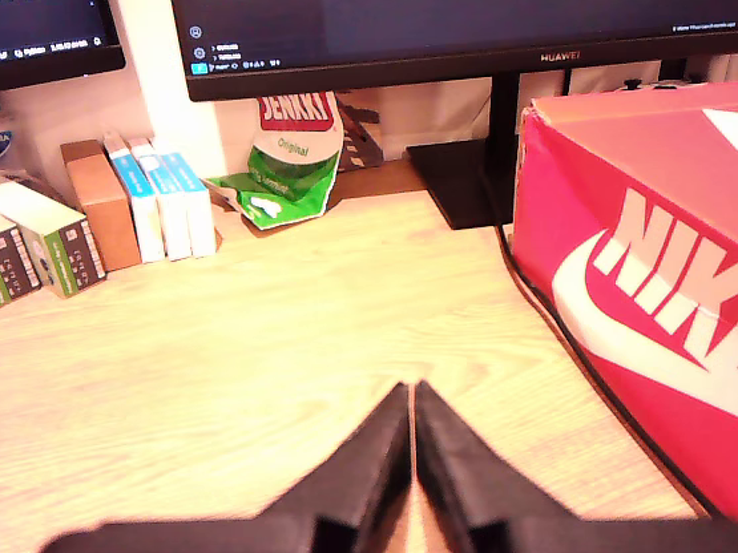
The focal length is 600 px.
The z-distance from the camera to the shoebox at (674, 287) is 25.3 cm.
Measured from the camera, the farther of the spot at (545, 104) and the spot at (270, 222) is the spot at (270, 222).
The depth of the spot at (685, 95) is 37.1 cm.
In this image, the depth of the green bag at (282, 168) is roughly 54.7 cm.
